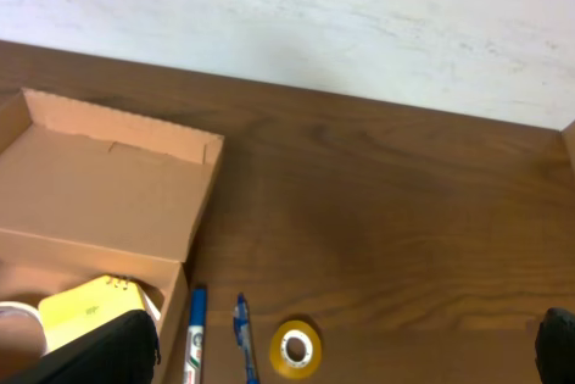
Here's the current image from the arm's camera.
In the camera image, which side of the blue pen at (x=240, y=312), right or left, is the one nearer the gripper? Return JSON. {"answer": "right"}
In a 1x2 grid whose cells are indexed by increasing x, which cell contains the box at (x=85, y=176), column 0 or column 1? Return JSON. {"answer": "column 0"}
